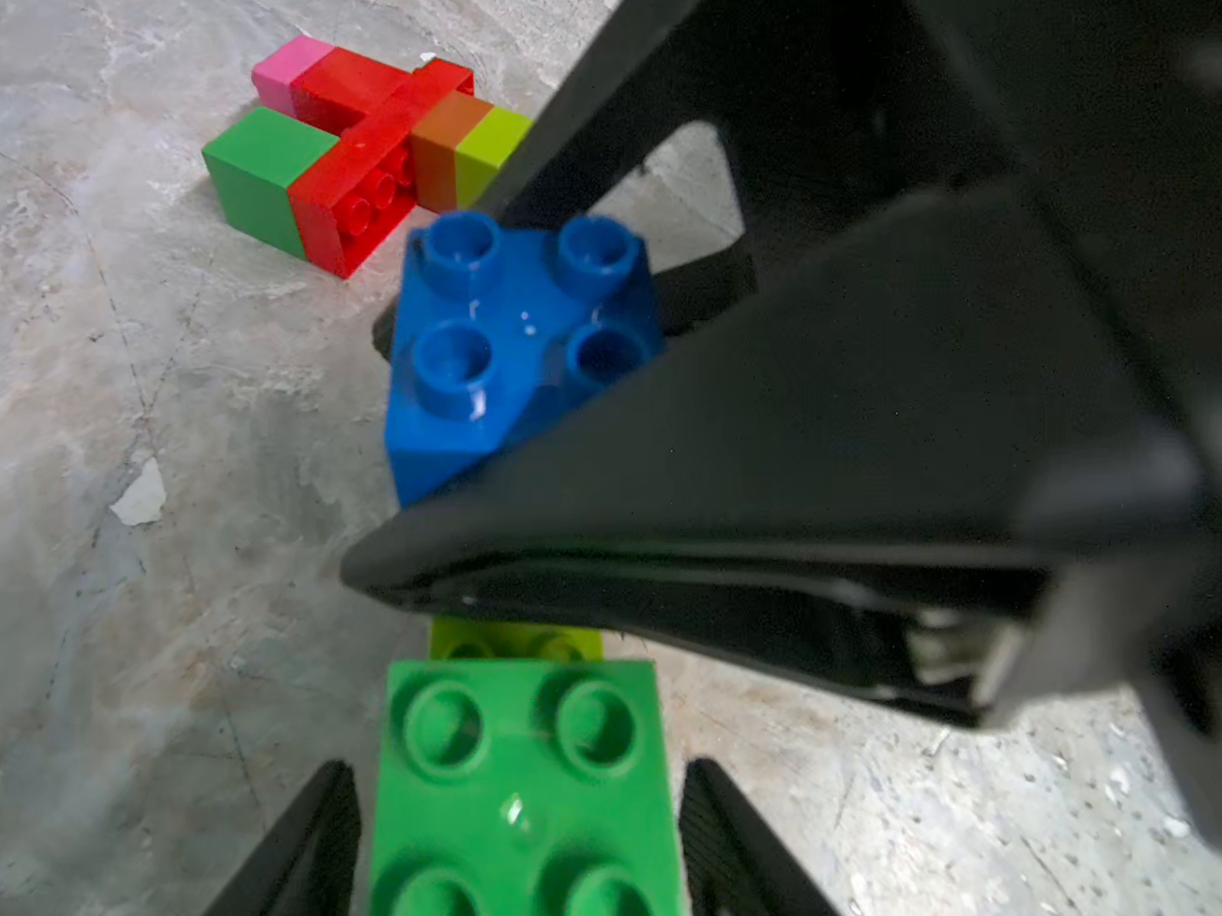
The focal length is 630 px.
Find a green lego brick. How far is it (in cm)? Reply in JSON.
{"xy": [526, 846], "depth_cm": 6.7}
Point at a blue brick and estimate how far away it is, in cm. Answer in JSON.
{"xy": [526, 310], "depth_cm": 7.5}
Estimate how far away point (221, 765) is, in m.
0.15
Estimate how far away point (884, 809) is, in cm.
15.2
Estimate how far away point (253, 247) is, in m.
0.25
